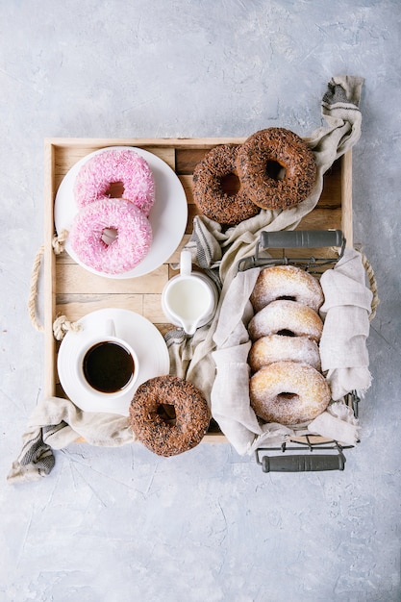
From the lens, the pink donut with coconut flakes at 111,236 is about 95.3 cm away.
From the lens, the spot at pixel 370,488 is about 109.7 cm away.
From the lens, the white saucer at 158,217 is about 96.8 cm away.
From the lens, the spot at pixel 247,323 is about 93.8 cm away.
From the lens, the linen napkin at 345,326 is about 90.5 cm away.
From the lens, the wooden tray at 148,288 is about 98.0 cm away.
